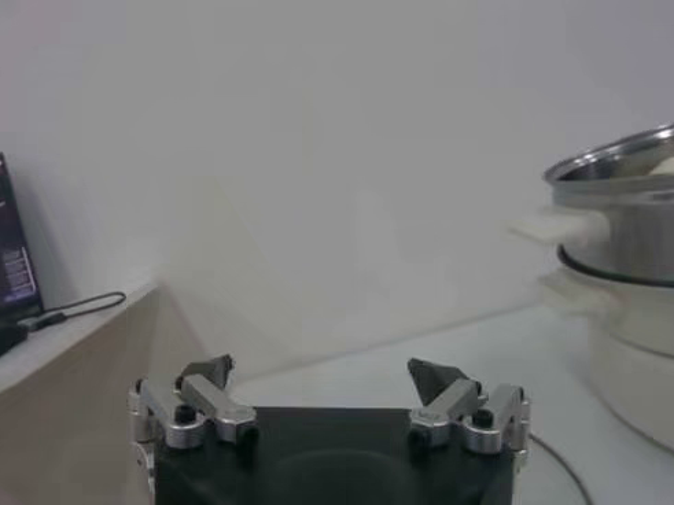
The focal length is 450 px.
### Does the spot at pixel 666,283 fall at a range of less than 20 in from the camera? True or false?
true

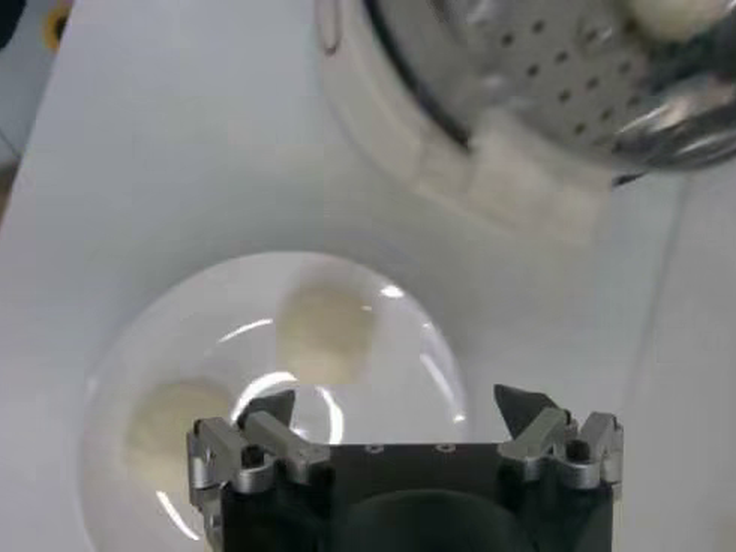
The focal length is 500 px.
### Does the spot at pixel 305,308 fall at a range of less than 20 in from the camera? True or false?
true

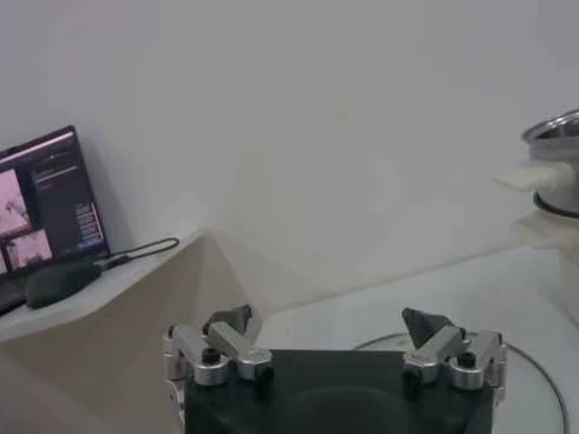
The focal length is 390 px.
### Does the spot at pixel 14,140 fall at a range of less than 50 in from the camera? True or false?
true

